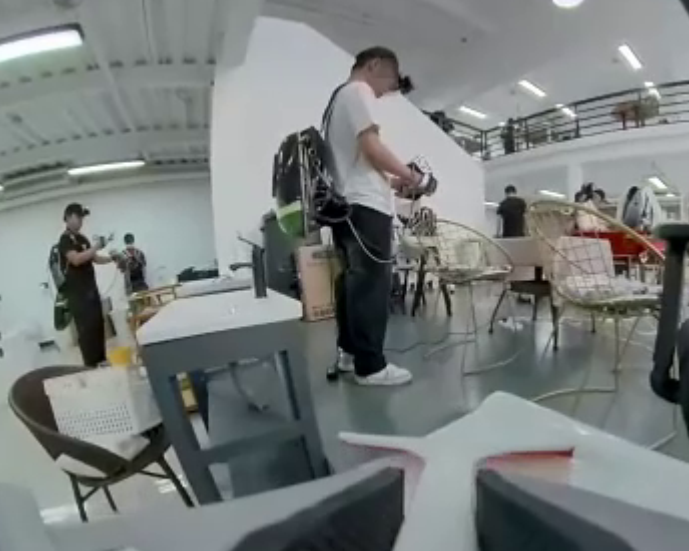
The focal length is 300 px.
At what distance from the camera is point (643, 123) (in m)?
3.555

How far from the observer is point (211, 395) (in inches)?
43.68

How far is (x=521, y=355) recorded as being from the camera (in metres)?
1.419

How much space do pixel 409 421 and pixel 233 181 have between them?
101.79 inches

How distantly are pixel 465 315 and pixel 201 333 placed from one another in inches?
86.01

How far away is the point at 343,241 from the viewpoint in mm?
1319

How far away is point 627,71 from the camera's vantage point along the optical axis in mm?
3405

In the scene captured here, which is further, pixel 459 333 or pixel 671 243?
pixel 459 333

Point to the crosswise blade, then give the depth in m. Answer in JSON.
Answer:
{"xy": [467, 445], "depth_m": 0.178}

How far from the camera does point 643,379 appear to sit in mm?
875

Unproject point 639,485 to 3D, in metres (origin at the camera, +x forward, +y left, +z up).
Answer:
(0.091, -0.161, -0.120)

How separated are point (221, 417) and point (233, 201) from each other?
2.263m

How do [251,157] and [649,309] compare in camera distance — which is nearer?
[649,309]

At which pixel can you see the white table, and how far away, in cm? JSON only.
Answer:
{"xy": [657, 501], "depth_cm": 7.5}

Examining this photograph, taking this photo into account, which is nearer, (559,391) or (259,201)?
(559,391)

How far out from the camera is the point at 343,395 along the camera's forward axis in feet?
4.304

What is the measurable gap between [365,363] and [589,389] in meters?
1.017

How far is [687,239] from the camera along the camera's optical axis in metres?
0.255

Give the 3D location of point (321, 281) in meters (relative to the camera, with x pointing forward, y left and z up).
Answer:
(2.878, 0.214, -0.054)
